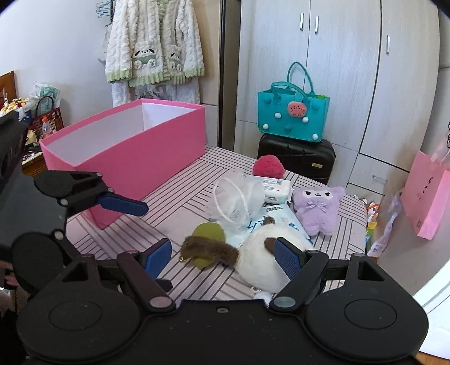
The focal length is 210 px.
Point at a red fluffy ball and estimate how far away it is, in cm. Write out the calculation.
Location: (269, 167)
Edge pixels: (254, 164), (284, 167)
Size in pixels = sqrt((284 - 254)^2 + (167 - 164)^2) = 30 px
Physical size: about 5.6 cm
Depth = focal length * physical size / size in pixels = 210 * 5.6 / 30 = 39.2 cm
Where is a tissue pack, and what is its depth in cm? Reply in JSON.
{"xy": [274, 188], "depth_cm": 32.1}
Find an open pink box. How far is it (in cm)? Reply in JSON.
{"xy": [135, 146], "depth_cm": 27.7}
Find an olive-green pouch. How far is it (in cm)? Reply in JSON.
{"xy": [208, 233], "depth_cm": 23.2}
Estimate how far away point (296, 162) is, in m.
0.869
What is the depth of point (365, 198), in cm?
99.7
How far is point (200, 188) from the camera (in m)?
0.361
